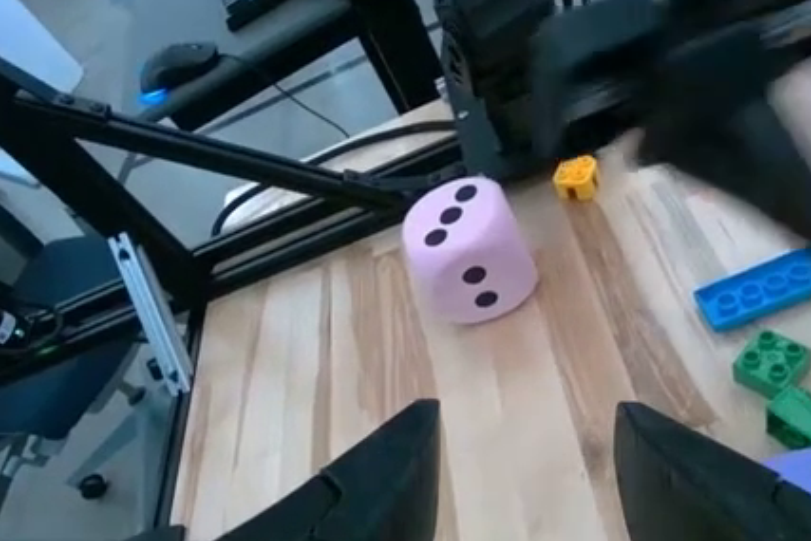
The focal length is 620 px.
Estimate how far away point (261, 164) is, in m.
0.52
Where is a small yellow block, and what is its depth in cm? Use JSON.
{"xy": [574, 181], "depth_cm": 50.8}
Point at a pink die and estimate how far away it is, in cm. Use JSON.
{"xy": [464, 243], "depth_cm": 41.9}
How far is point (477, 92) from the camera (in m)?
0.50
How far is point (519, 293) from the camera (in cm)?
45.9
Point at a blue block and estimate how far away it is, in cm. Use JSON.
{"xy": [802, 276], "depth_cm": 38.9}
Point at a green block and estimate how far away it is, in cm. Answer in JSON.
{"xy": [772, 363], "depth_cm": 35.2}
